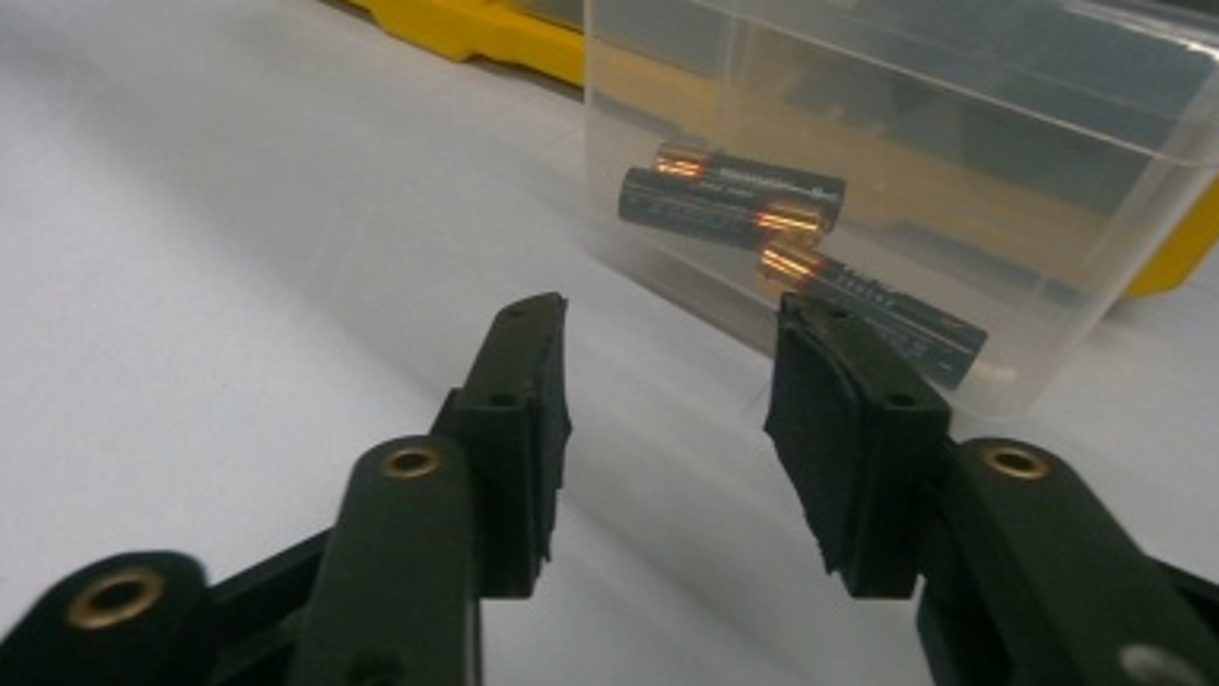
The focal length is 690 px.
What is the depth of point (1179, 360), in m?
0.189
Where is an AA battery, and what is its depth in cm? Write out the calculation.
Location: (934, 341)
Opposite edges: (763, 258), (973, 364)
Apparent size = √((973 - 763)² + (364 - 258)²) = 235 px
Actual size ≈ 4.8 cm
Distance from the camera = focal length × actual size / apparent size = 690 × 4.8 / 235 = 14.1 cm
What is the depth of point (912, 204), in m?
0.124
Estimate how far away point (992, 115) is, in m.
0.104
